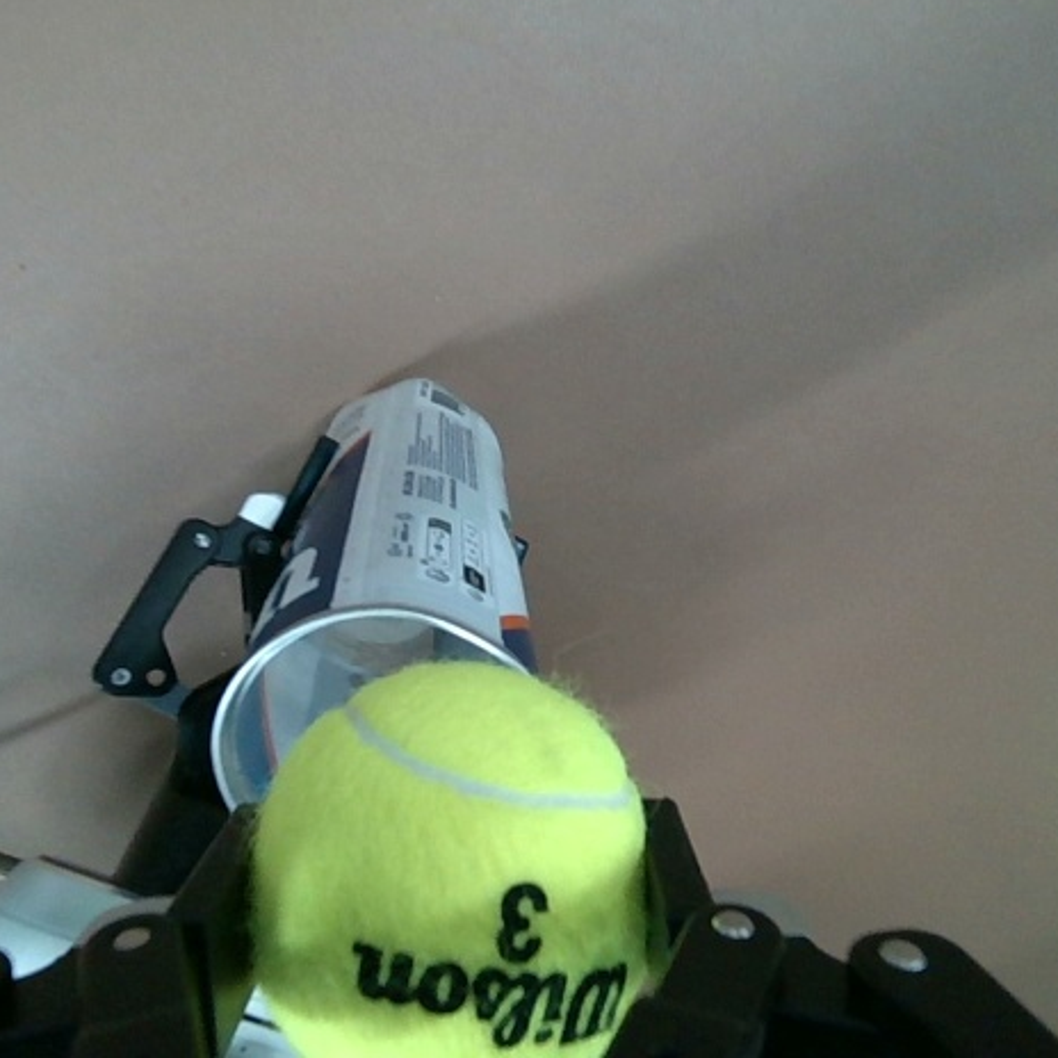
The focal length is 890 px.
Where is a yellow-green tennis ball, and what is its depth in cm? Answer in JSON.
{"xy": [450, 910], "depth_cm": 11.4}
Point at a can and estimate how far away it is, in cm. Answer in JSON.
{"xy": [400, 573], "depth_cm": 19.7}
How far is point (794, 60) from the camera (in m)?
0.336
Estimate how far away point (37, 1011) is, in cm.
10.4
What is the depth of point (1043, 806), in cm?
49.6
